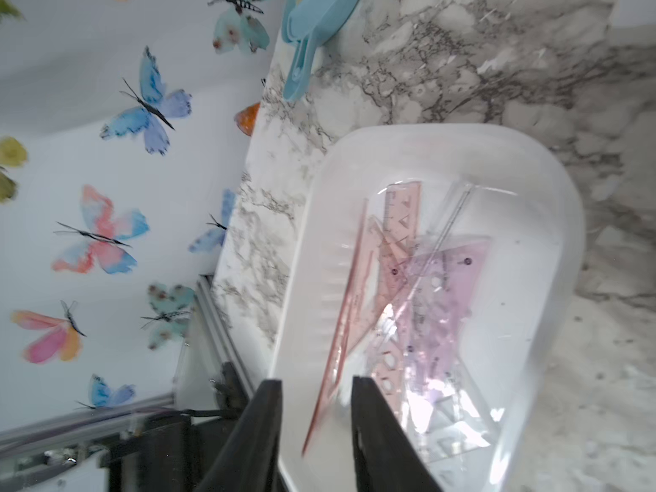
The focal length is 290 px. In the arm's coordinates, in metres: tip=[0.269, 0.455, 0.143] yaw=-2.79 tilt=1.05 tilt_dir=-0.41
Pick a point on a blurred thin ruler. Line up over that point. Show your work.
Blurred thin ruler: pixel (341, 331)
Where the gripper would land: (478, 351)
Gap right in the picture ≈ -0.113 m
Gap up in the picture ≈ 0.000 m
Picture right, in the arm's axes = (cos(yaw), sin(yaw)) = (cos(-2.79), sin(-2.79)) = (-0.939, -0.344)
Picture up, in the arm's axes = (-sin(yaw), cos(yaw)) = (0.344, -0.939)
Move = gap right * picture right + gap up * picture up = -0.113 * (-0.939, -0.344) + 0.000 * (0.344, -0.939) = (0.106, 0.039) m
Target = tip + move = (0.269, 0.455) + (0.106, 0.039) = (0.375, 0.494) m
Length of the move = sqrt(0.106^2 + 0.039^2) = 0.113 m
Lined up already (within 0.02 m)? 0.113 >= 0.02, so no
